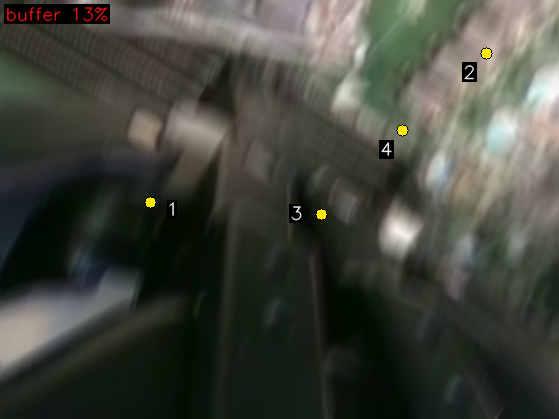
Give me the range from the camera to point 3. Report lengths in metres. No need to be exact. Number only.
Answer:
0.12
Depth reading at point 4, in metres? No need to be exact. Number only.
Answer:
0.21
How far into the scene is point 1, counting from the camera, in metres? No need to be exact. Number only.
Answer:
0.11
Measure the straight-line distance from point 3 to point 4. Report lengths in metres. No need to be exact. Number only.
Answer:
0.10
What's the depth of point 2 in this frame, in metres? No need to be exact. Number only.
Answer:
0.20
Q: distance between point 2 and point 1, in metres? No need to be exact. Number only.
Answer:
0.12
